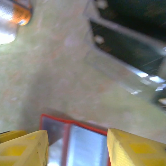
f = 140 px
the surface at [110, 87] camera depth: 205 mm
camera proximity the holder at pixel [85, 145] vs the surface at [25, 88]: the holder at pixel [85, 145]
the surface at [64, 155] z distance from camera: 243 mm
the surface at [114, 75] or the surface at [7, 119] in front: the surface at [114, 75]
the surface at [33, 110] depth (from camera): 302 mm
est. distance the surface at [114, 75] to the holder at pixel [85, 145]: 123 mm
the surface at [39, 48] depth from viewpoint: 292 mm
